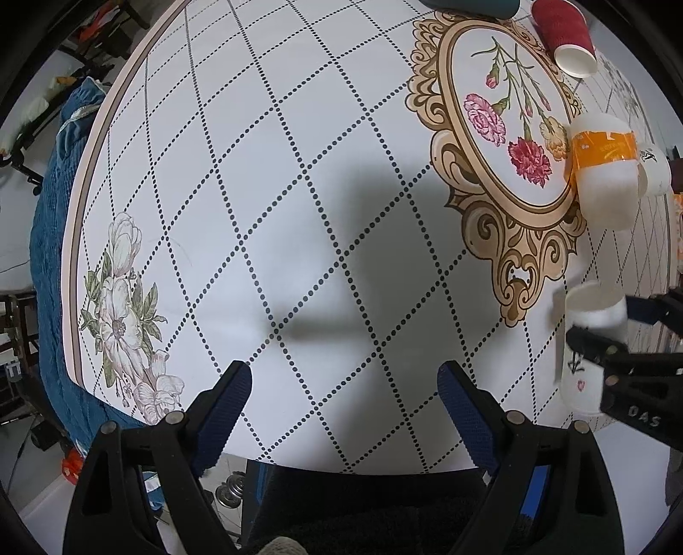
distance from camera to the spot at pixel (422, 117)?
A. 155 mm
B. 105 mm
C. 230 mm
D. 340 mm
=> A
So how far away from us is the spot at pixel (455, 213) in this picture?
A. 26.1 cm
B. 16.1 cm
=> B
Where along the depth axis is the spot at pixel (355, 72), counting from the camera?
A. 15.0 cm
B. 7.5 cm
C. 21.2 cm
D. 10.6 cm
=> A
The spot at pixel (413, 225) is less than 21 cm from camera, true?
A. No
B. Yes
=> B
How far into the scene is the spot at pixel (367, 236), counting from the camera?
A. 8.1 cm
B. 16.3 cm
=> B
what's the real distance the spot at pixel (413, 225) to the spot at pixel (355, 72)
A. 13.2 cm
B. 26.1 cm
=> A
